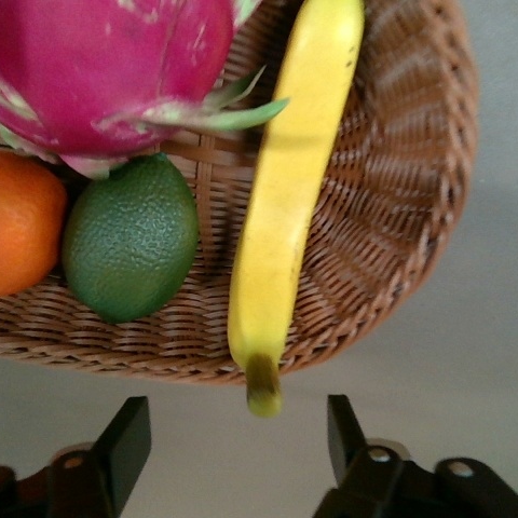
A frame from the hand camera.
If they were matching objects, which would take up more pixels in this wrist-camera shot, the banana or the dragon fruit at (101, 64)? the dragon fruit
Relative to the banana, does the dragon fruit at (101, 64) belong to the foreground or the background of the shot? the foreground
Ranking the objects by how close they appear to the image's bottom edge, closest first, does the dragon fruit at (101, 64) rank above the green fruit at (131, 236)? no
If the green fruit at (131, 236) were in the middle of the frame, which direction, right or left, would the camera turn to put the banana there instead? right
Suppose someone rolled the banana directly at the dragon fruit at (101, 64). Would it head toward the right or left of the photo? left
